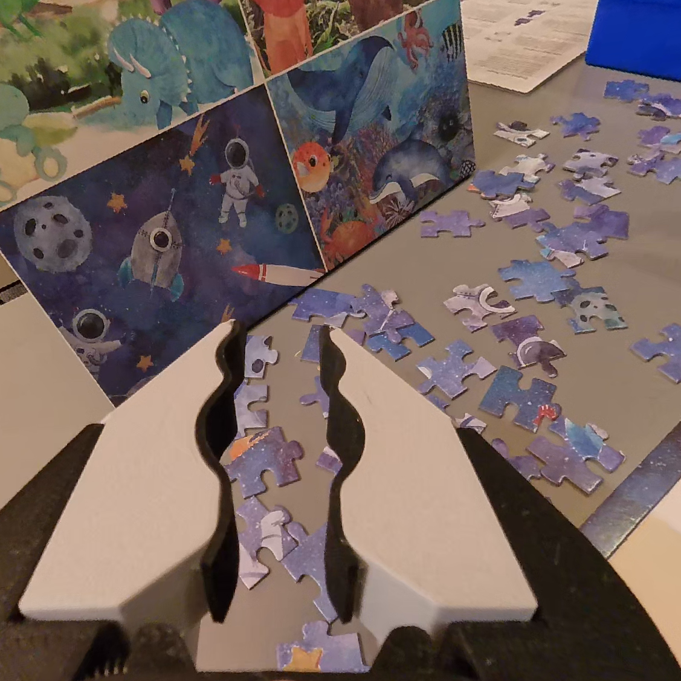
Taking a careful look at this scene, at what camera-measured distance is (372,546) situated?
70 millimetres

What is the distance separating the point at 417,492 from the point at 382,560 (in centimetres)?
1.6

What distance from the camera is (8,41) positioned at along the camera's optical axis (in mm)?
180

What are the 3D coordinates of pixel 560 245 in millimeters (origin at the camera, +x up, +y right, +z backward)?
(57, 135, -325)

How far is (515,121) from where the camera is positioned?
0.429 m

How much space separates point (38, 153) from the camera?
0.194 m

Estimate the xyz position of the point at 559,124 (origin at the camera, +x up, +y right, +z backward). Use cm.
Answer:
(16.8, 17.0, -42.3)

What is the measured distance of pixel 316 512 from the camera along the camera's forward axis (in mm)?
210

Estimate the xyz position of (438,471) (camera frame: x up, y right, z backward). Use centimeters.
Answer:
(-2.3, 1.7, -8.5)

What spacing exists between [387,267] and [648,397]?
0.510 ft

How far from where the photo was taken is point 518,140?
0.409m

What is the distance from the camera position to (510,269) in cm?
31.1

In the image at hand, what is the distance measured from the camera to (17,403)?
0.831ft

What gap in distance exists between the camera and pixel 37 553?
0.064m

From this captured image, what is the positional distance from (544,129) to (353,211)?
203 millimetres

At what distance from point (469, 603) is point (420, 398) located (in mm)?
47
